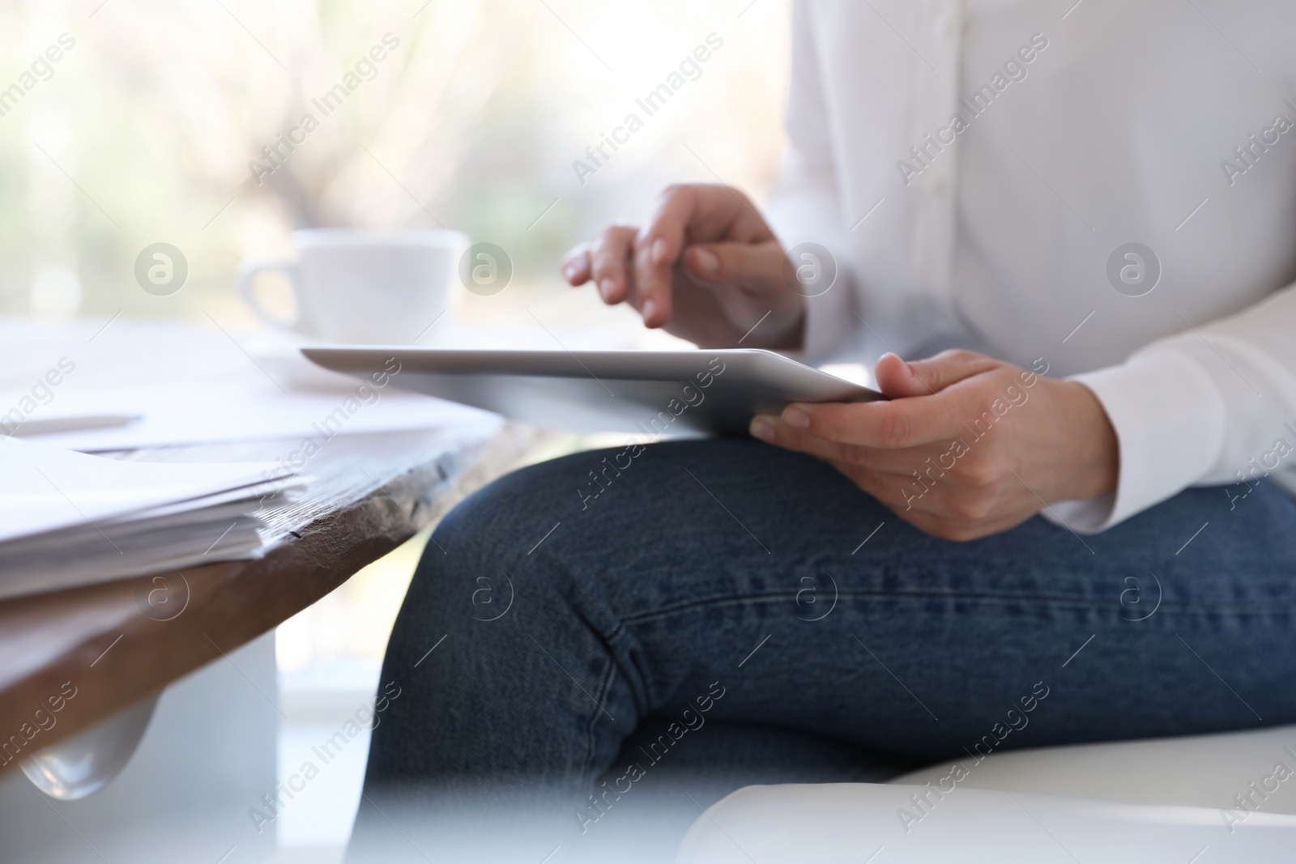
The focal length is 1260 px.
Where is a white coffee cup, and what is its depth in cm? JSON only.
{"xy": [363, 283], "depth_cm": 74.0}
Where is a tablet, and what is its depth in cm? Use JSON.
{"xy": [603, 382], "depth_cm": 45.0}
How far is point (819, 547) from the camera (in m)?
0.515
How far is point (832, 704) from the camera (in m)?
0.523
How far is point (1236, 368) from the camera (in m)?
0.546
